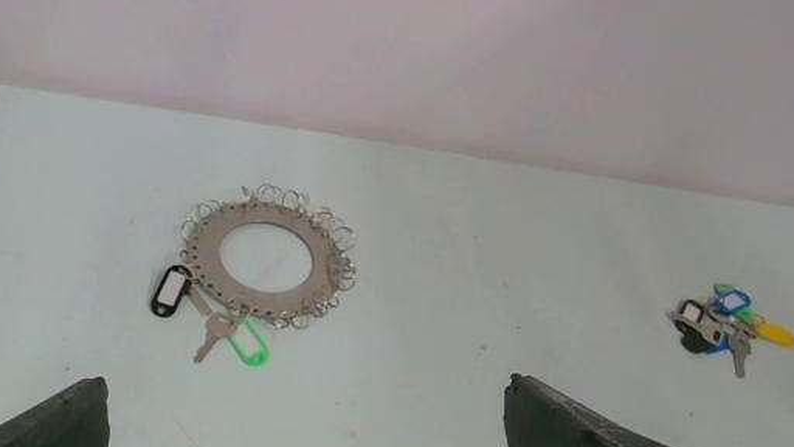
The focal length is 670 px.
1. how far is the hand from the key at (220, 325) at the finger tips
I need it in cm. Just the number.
41.0
